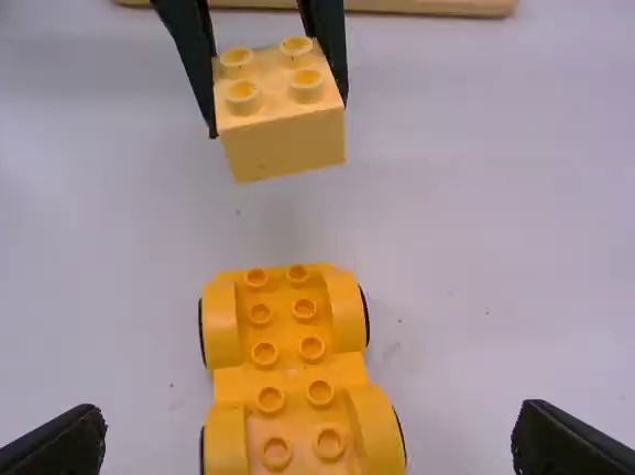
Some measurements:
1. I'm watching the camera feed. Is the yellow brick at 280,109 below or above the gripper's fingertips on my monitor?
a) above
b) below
a
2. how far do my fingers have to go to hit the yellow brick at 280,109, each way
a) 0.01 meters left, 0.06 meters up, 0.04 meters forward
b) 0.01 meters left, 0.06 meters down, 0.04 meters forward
a
